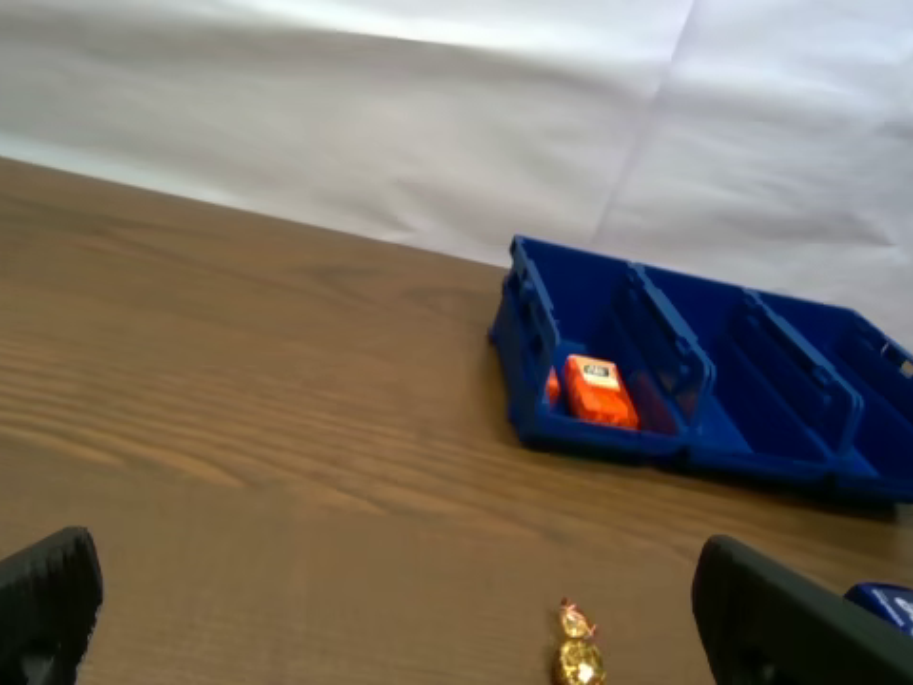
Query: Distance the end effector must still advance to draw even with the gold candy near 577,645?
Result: Estimated 0.116 meters.
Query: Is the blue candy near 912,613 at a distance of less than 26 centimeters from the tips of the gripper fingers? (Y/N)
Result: N
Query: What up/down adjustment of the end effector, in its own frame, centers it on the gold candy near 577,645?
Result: You'd move 0.164 meters down.
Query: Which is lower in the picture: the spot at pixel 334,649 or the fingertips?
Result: In the picture, the spot at pixel 334,649 appears lower than the fingertips.
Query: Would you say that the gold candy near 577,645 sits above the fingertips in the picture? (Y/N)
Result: N.
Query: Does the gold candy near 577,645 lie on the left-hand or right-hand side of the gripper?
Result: Should be right.
